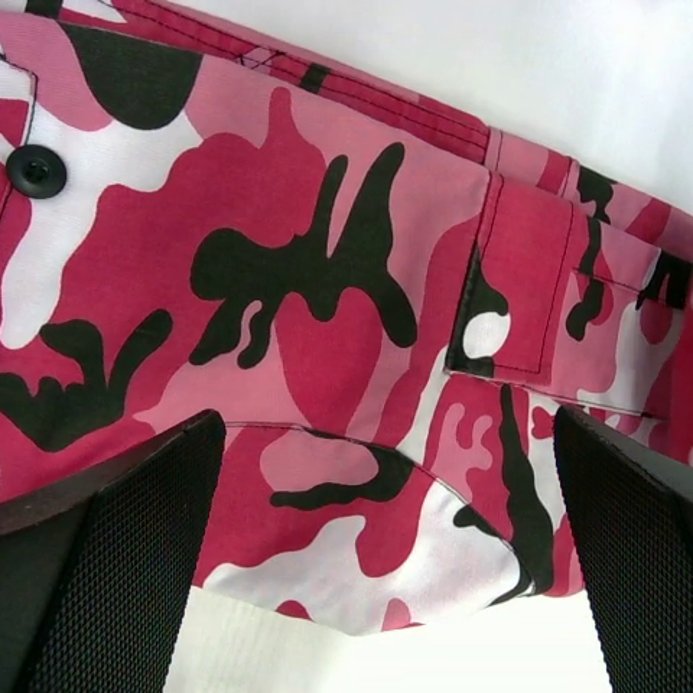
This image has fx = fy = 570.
The camouflage cloth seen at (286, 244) sits 122 millimeters from the gripper's fingertips.
